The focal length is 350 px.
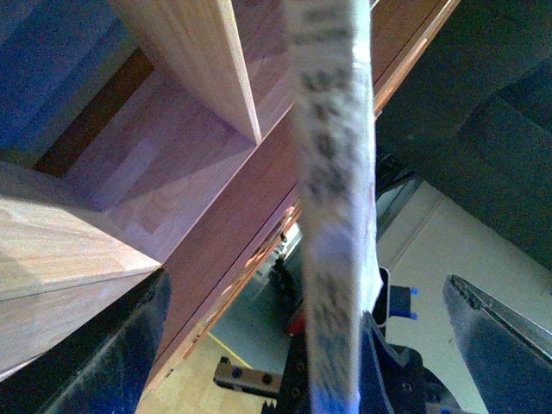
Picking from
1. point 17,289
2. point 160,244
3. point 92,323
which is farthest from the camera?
point 160,244

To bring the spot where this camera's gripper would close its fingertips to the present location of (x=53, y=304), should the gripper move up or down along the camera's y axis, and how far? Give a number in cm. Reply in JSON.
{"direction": "down", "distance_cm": 9.0}

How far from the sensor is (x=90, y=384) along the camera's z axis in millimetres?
65

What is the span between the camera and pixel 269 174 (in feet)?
2.496

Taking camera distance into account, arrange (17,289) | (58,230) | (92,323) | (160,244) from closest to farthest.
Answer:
(92,323)
(17,289)
(58,230)
(160,244)

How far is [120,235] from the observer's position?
0.691 m

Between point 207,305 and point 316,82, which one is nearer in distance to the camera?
point 316,82

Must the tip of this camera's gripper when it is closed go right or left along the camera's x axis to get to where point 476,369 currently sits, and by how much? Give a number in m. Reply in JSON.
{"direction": "right", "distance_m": 0.043}

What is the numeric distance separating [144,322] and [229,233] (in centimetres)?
67.1

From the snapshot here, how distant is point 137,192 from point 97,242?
171 millimetres

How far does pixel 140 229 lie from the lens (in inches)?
27.84

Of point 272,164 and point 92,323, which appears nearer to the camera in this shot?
point 92,323

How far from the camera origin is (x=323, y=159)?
0.284 ft

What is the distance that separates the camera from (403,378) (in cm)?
18.8

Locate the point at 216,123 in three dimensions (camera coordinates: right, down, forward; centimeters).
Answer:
(-12.6, -18.6, 72.5)

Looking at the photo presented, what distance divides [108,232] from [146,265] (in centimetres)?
10.2

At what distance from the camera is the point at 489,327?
0.082 m

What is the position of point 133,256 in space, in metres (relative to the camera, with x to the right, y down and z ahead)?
(-0.266, 0.084, 0.641)

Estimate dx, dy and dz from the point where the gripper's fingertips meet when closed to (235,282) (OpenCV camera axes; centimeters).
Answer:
(-10.6, 15.1, 74.1)

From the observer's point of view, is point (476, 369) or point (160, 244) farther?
point (160, 244)

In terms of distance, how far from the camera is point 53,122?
2.305 ft

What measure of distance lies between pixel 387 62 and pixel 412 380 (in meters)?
0.827

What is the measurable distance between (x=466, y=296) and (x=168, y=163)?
0.702m

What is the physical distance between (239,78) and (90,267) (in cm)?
33.0

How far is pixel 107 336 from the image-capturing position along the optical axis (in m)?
0.071

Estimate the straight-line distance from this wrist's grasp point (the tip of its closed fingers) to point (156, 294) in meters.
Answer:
0.042

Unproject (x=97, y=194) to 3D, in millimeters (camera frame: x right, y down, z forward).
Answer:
(-380, -37, 731)
